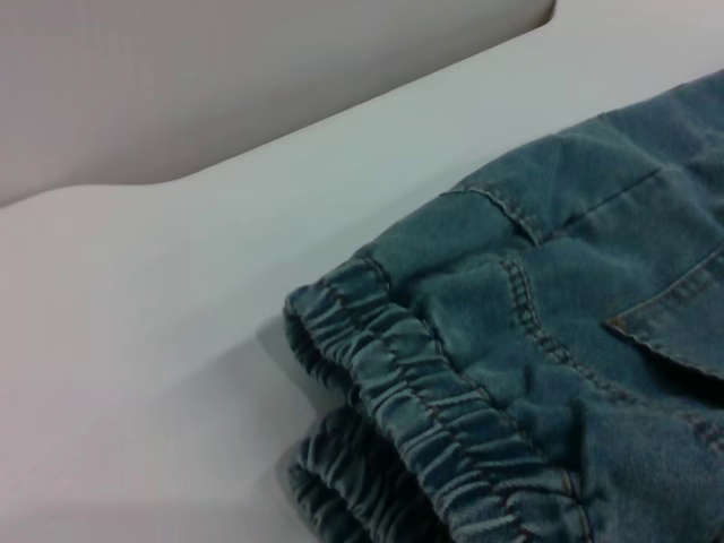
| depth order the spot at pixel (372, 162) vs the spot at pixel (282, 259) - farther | spot at pixel (372, 162) |
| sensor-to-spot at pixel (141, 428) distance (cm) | 25.2 |
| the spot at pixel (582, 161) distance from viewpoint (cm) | 34.7 |
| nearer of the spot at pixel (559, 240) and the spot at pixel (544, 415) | spot at pixel (544, 415) |
